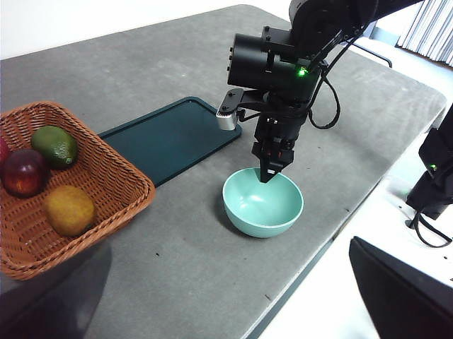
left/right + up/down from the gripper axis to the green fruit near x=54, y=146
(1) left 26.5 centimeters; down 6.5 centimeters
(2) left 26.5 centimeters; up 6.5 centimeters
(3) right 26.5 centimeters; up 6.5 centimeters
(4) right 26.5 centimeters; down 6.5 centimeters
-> (1) left 26.5 centimeters; down 6.5 centimeters
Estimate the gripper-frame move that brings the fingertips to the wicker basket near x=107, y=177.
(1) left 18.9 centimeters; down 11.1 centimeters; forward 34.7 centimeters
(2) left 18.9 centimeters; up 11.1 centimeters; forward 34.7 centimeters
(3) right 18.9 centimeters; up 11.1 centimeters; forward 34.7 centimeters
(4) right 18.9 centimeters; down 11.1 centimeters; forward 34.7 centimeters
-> (1) left 18.9 centimeters; down 11.1 centimeters; forward 34.7 centimeters
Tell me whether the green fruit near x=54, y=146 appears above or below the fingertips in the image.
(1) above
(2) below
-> (1) above
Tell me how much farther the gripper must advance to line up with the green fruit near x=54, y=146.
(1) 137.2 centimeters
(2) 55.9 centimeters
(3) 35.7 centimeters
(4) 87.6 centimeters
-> (3) 35.7 centimeters
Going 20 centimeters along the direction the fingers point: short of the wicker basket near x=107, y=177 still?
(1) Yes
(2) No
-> (1) Yes
